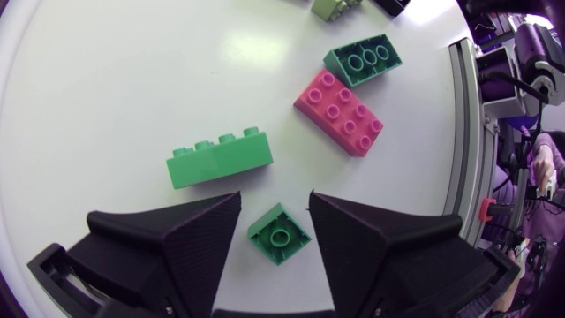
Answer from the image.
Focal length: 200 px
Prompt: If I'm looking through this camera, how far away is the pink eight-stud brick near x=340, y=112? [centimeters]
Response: 13 cm

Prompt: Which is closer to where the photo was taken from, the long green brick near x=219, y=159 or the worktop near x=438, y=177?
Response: The long green brick

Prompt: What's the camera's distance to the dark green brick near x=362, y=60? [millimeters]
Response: 135 mm

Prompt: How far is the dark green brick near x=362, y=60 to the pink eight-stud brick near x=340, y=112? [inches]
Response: 2 in

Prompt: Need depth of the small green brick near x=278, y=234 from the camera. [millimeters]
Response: 130 mm

